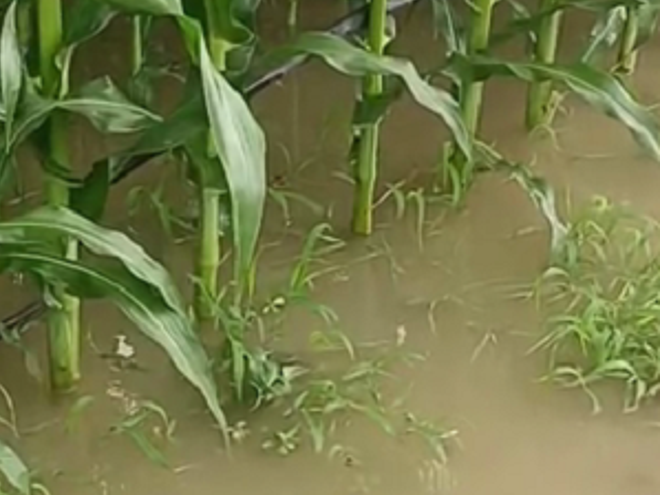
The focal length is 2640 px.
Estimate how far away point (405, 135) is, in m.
4.066
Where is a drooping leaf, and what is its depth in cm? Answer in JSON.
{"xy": [109, 283], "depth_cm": 310.9}
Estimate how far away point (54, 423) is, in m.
3.564
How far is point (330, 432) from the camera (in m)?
3.561
